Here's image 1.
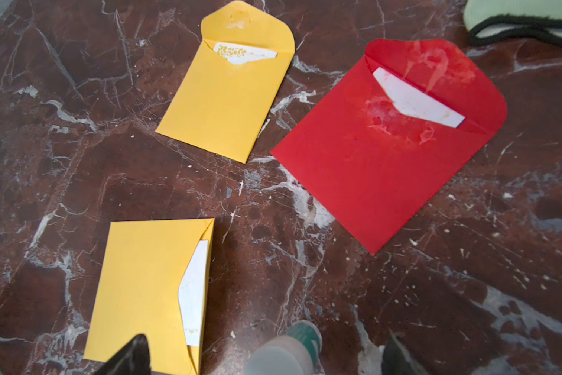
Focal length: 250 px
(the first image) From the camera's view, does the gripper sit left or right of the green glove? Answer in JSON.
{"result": "left"}

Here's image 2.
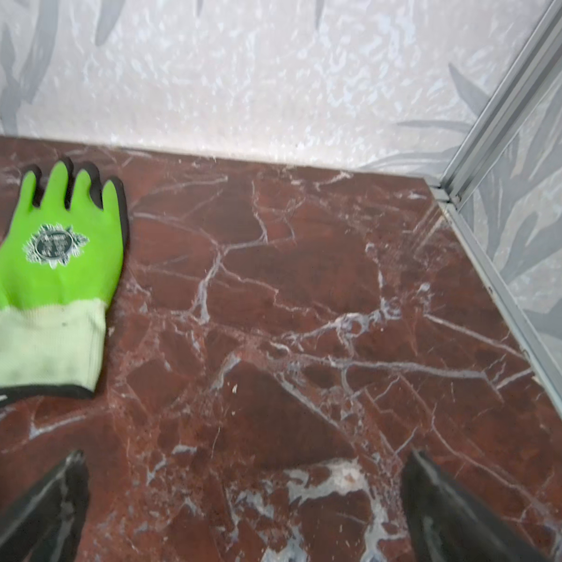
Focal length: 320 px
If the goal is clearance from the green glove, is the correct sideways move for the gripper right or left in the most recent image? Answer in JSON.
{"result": "right"}

